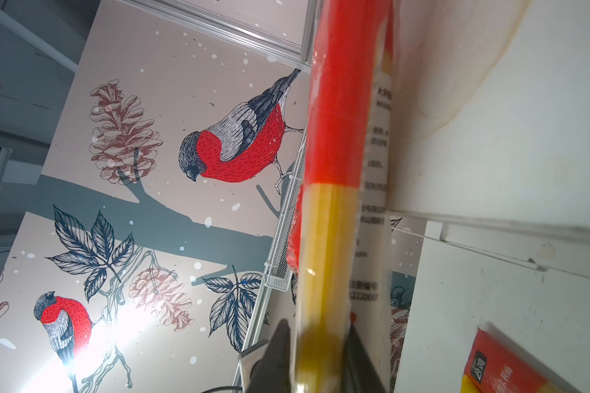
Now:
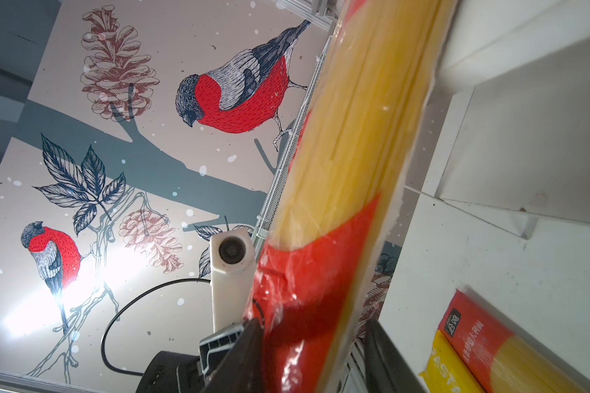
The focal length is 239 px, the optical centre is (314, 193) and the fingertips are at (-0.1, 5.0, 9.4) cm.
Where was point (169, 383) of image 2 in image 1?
out of view
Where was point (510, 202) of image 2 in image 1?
[517, 252]
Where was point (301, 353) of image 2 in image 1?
out of view
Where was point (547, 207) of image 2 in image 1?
[556, 259]
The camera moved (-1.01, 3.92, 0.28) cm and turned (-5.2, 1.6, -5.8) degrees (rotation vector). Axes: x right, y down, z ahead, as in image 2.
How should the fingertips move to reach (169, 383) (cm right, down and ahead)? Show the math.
Match in image 1: out of view, so can't triangulate
Depth ≈ 20.3 cm
Right of the camera ≈ -12.3 cm
Down from the camera ≈ 15.2 cm
From the fingertips = (right, down, depth) − fingertips = (-12.3, 15.2, 20.3) − (-0.1, 5.0, 9.4) = (-12.2, 10.2, 10.9) cm
Would the fingertips close on that exact spot? no
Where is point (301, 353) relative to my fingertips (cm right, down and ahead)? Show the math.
Match in image 1: out of view, so can't triangulate
Depth ≈ 7.7 cm
Right of the camera ≈ -0.4 cm
Down from the camera ≈ 4.8 cm
From the fingertips = (right, down, depth) − fingertips = (-0.4, 4.8, 7.7) − (-0.1, 5.0, 9.4) = (-0.3, -0.2, -1.7) cm
Would the fingertips close on that exact spot? yes
